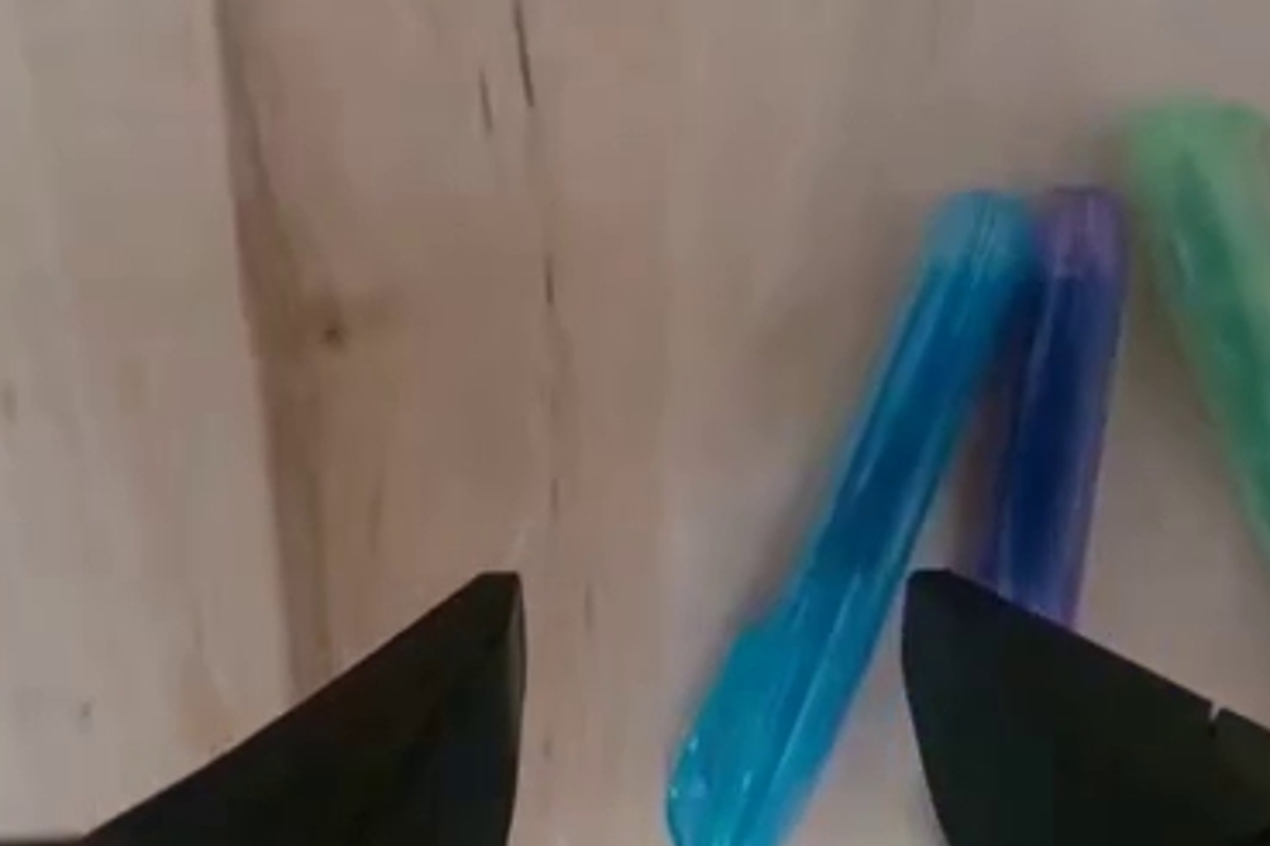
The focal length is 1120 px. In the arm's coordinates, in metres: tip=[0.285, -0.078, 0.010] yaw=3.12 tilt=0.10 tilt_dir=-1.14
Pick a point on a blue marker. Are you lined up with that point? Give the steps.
Blue marker: pixel (851, 551)
Going straight down, the gripper lands at: (717, 554)
Gap right in the image ≈ 0.015 m
Gap up in the image ≈ 0.002 m
Image right, in the arm's axes = (cos(yaw), sin(yaw)) = (cos(3.12), sin(3.12)) = (-1.000, 0.022)
Image up, in the arm's axes = (-sin(yaw), cos(yaw)) = (-0.022, -1.000)
Move = gap right × image right + gap up × image up = 0.015 × (-1.000, 0.022) + 0.002 × (-0.022, -1.000) = (-0.015, -0.002) m
Target = tip + move = (0.285, -0.078) + (-0.015, -0.002) = (0.270, -0.080) m
Distance to move = √((-0.015)² + (-0.002)²) = 0.015 m
Lined up (within 0.02 m)? 0.015 < 0.02, so yes
